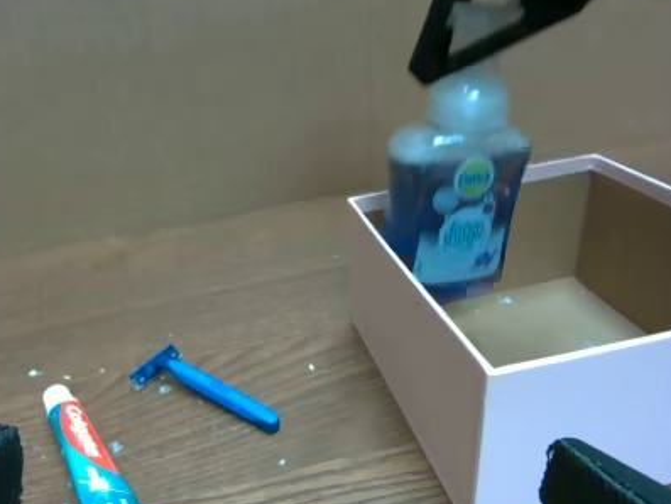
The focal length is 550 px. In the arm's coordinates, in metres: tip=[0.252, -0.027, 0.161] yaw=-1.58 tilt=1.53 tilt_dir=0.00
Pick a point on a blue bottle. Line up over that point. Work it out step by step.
Blue bottle: at (463, 203)
Going straight down, the gripper lands: below the image
Offset right in the image ≈ 0.098 m
Offset up in the image ≈ 0.218 m
Image right, in the arm's axes = (cos(yaw), sin(yaw)) = (cos(-1.58), sin(-1.58)) = (-0.009, -1.000)
Image up, in the arm's axes = (-sin(yaw), cos(yaw)) = (1.000, -0.009)
Move = offset right * image right + offset up * image up = 0.098 * (-0.009, -1.000) + 0.218 * (1.000, -0.009) = (0.217, -0.100) m
New position = tip + move = (0.252, -0.027) + (0.217, -0.100) = (0.469, -0.127) m
Length of the move = sqrt(0.217^2 + (-0.100)^2) = 0.239 m
Lined up before the move (within 0.02 m)? 0.239 >= 0.02, so no
